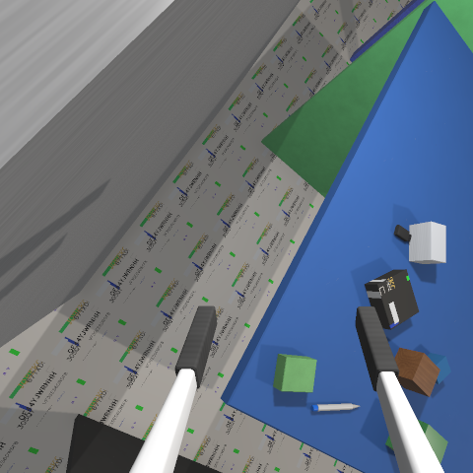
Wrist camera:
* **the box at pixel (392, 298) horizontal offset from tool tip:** 0.181 meters right
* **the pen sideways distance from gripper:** 0.077 meters right
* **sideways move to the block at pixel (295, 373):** 0.018 meters right
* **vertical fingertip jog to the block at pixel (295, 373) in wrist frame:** 0.270 meters down
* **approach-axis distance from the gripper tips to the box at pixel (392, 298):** 0.333 meters
